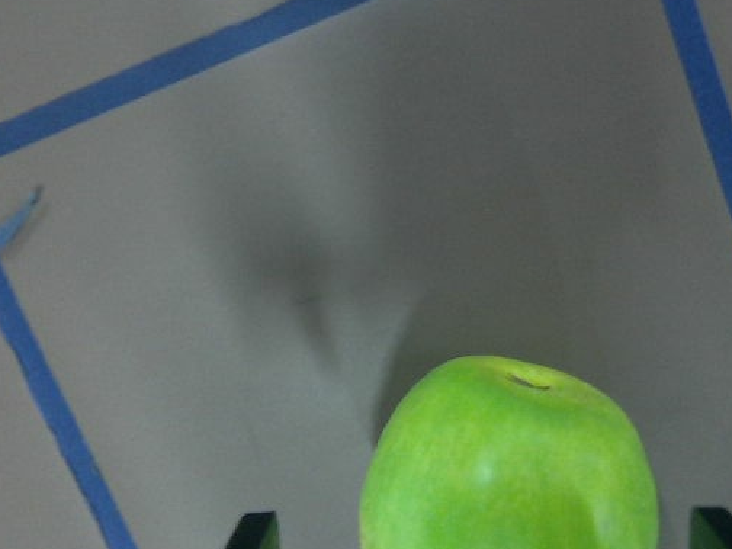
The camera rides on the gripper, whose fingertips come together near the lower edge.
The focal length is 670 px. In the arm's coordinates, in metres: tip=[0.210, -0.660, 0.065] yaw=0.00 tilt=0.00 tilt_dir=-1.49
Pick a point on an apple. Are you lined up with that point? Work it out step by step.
Apple: at (509, 511)
Spot straight below the gripper: (480, 524)
Gap right in the image ≈ 0.007 m
Gap up in the image ≈ 0.005 m
Image right, in the arm's axes = (cos(yaw), sin(yaw)) = (cos(0.00), sin(0.00)) = (1.000, 0.000)
Image up, in the arm's axes = (-sin(yaw), cos(yaw)) = (0.000, 1.000)
Move = gap right × image right + gap up × image up = 0.007 × (1.000, 0.000) + 0.005 × (0.000, 1.000) = (0.007, 0.005) m
Goal = tip + move = (0.210, -0.660) + (0.007, 0.005) = (0.217, -0.655) m
Distance to move = √(0.007² + 0.005²) = 0.009 m
Lined up (within 0.02 m)? 0.009 < 0.02, so yes
